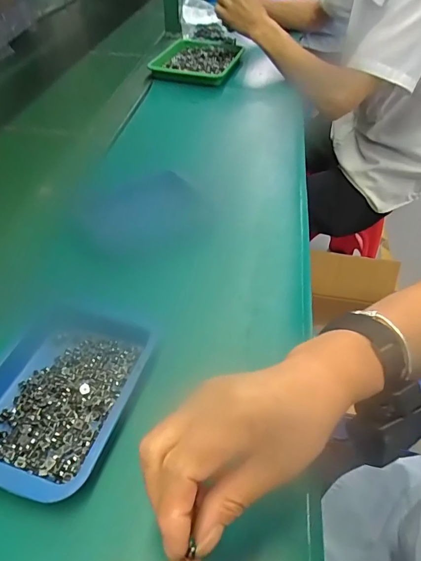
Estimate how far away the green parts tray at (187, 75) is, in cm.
88.7
